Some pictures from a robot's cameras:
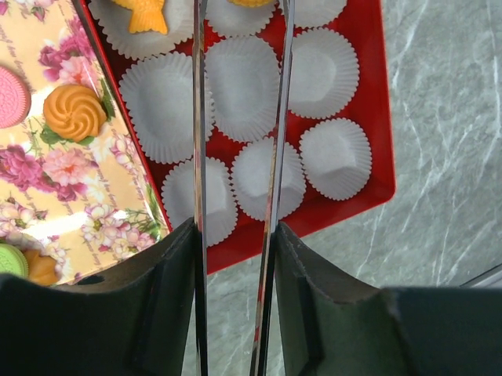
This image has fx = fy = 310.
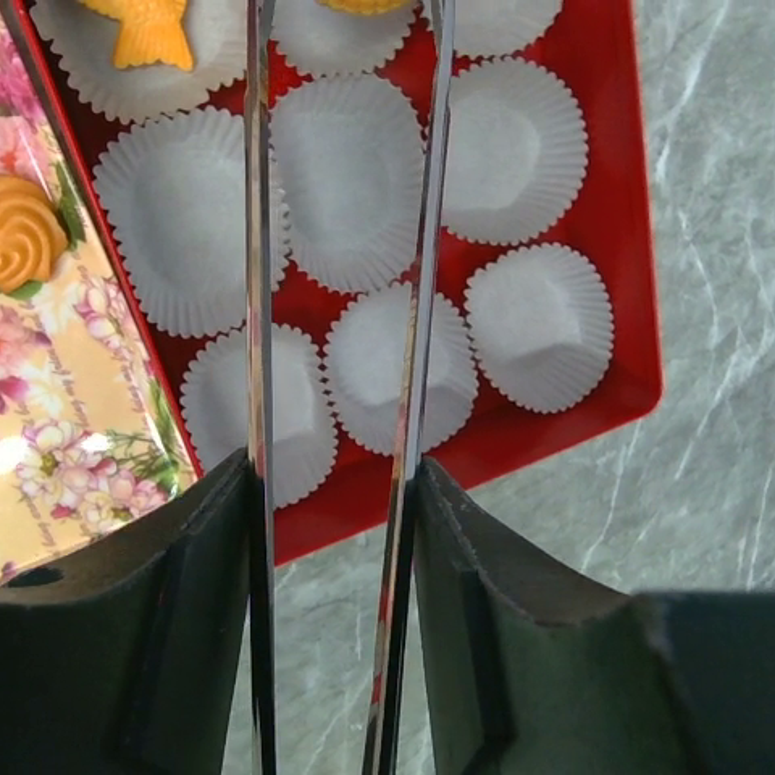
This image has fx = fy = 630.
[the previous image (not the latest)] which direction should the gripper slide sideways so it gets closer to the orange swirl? Left.
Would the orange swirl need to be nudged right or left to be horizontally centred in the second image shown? Right.
